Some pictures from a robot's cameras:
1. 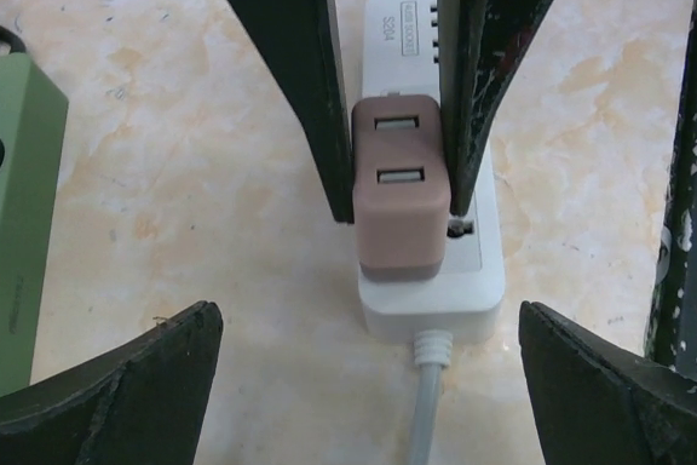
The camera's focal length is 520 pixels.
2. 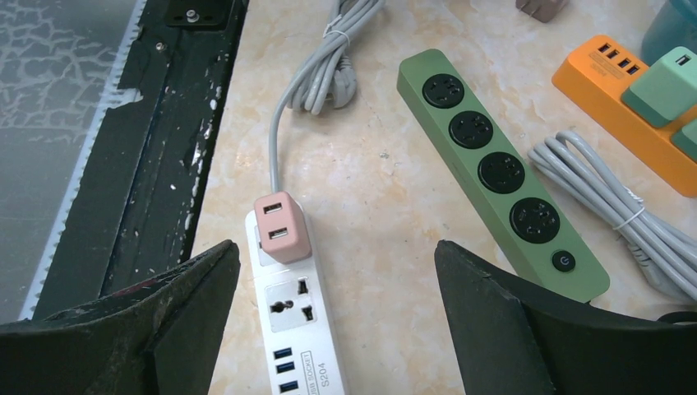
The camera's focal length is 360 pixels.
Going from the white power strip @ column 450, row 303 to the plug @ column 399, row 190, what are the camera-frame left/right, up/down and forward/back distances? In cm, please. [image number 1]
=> 1.8 cm to the left, 3.2 cm up, 3.2 cm back
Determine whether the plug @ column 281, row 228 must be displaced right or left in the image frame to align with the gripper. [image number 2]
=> right
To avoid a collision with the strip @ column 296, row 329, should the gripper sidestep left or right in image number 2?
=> right
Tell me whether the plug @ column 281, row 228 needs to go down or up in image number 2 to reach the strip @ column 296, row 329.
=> down
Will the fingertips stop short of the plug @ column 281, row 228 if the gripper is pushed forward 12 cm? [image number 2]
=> nope
